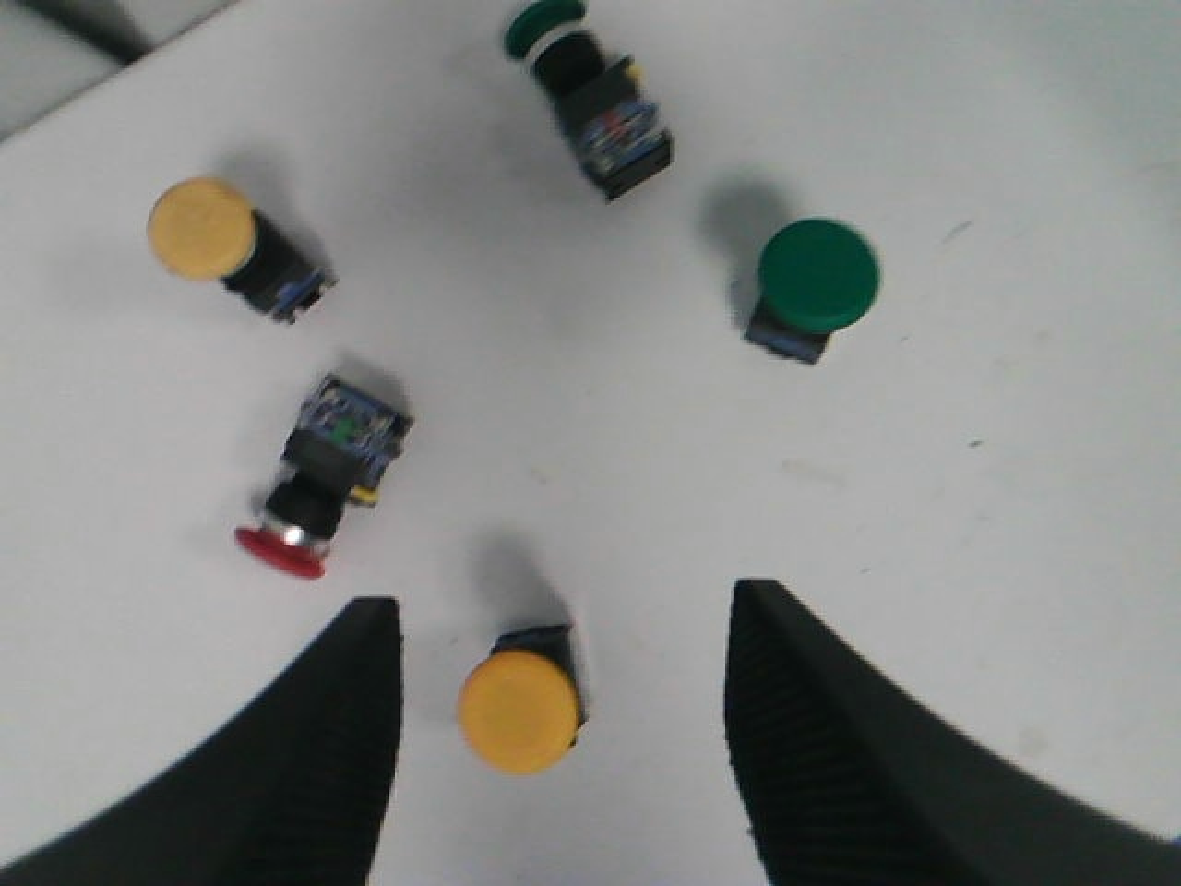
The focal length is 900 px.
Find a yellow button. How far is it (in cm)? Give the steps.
Position in the image: (203, 231)
Opposite edges: (148, 228), (255, 228)
Size in the image = 255 - 148 = 107 px
Real size ≈ 3.8 cm
Distance from the camera = focal length · real size / size in the image = 900 · 3.8 / 107 = 32.0 cm
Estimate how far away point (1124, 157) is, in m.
0.359
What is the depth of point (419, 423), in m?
0.378
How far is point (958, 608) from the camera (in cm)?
34.7
